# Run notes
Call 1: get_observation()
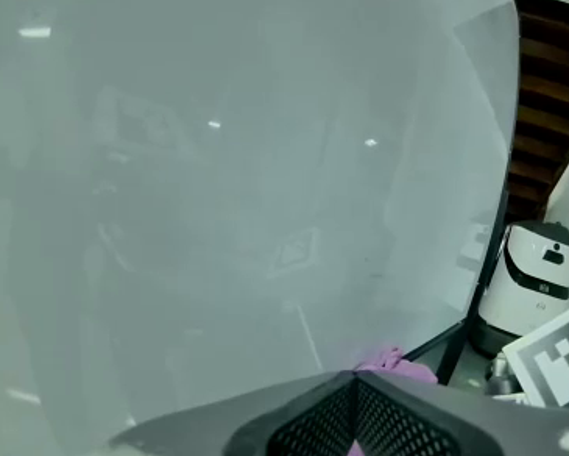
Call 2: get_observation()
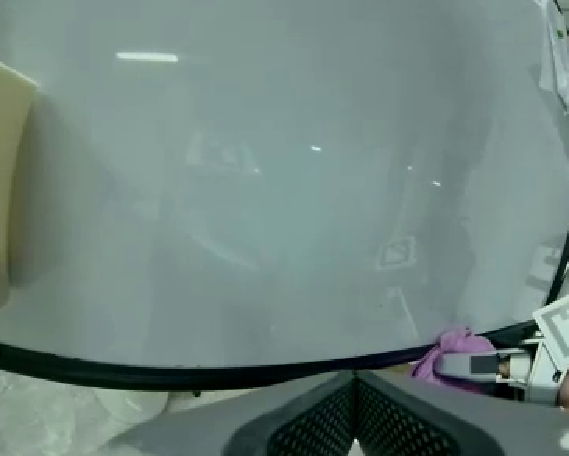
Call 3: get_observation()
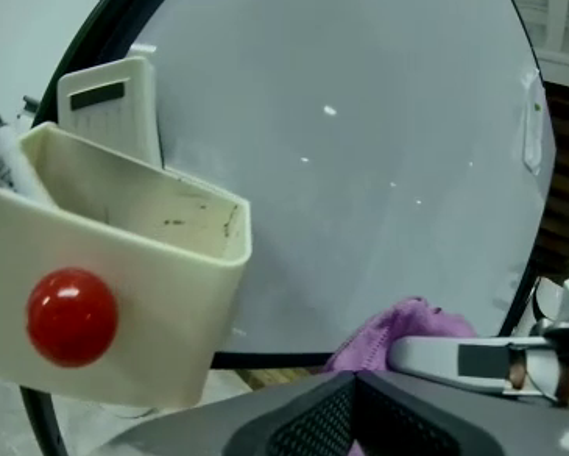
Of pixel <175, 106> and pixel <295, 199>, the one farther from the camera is pixel <295, 199>.
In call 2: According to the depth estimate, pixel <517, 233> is 0.301 m from the camera.
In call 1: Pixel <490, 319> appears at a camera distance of 1.159 m.
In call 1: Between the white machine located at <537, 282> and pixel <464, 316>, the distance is 1.358 m.
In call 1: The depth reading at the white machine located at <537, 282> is 0.961 m.
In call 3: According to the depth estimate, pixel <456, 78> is 0.271 m from the camera.
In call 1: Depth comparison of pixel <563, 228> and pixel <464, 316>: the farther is pixel <563, 228>.
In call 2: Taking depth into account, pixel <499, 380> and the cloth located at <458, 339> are 0.077 m apart.
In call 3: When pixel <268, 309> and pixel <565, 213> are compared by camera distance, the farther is pixel <565, 213>.
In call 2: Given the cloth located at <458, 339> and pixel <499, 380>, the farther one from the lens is the cloth located at <458, 339>.
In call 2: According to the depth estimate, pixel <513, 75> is 0.215 m from the camera.
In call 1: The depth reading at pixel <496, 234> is 0.403 m.
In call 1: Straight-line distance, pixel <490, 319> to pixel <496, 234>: 1.340 m.
